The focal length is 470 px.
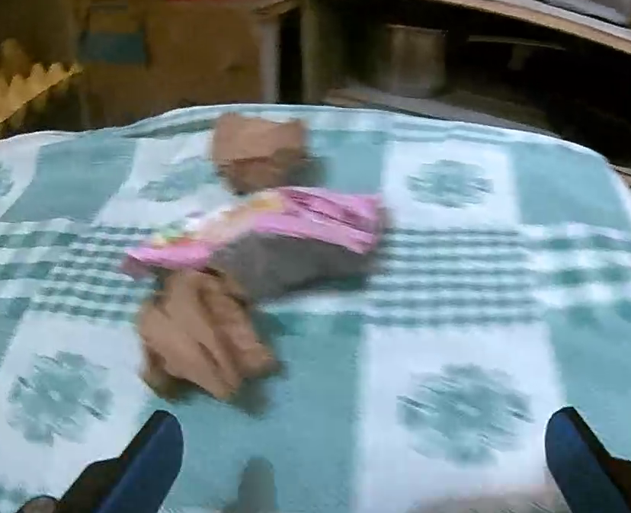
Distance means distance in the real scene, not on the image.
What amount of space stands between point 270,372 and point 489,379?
0.280 feet

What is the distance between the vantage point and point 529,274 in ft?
0.70

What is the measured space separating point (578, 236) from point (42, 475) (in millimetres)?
279

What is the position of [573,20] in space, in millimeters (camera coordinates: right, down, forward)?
(306, -295, 458)

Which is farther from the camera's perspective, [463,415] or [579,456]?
[463,415]

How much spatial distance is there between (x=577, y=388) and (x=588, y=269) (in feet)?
0.25

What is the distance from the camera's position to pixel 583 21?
46.8 centimetres

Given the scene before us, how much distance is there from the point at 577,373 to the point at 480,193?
129 mm

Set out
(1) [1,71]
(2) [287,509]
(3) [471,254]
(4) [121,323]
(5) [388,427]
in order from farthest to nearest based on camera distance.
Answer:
(1) [1,71]
(3) [471,254]
(4) [121,323]
(5) [388,427]
(2) [287,509]

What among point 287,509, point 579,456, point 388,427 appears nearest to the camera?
point 579,456

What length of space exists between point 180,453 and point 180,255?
82 millimetres

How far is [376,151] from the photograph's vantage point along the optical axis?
0.29 meters

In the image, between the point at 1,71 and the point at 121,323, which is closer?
the point at 121,323

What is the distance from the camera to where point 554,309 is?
194 millimetres

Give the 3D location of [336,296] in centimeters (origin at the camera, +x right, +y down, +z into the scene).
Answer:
(0.9, 1.7, 20.6)

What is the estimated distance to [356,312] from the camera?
0.20m

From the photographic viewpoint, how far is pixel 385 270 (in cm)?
21.8

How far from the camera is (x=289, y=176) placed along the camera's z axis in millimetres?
261

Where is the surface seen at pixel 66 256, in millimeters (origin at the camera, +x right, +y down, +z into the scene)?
(-133, -1, 225)

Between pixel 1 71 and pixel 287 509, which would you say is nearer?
pixel 287 509

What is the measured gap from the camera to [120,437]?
0.15 m

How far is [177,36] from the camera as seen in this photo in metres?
0.56

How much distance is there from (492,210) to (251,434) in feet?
0.59
